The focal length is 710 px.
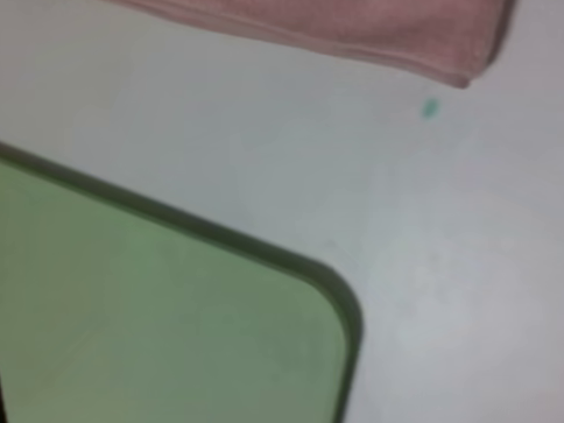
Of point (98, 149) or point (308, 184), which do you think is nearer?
point (308, 184)

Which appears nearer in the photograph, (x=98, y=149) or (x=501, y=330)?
(x=501, y=330)

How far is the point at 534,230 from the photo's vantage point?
1.060 feet

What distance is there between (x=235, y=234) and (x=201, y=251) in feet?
0.084

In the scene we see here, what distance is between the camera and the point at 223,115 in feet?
1.270

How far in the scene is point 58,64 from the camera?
435 millimetres

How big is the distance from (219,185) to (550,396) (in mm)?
199

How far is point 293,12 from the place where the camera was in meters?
0.351

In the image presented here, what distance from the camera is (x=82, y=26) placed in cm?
42.0

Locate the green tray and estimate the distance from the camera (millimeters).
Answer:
(120, 326), 456 millimeters

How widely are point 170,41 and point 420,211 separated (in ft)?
0.545

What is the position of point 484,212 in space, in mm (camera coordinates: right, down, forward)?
(93, 1, 332)

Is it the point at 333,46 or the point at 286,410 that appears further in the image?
the point at 286,410

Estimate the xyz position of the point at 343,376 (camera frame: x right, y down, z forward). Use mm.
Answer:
(33, 89, 384)

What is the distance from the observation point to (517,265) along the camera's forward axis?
1.082 feet

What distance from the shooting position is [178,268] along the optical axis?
422 mm

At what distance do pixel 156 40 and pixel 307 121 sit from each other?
0.335ft

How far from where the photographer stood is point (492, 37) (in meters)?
0.307
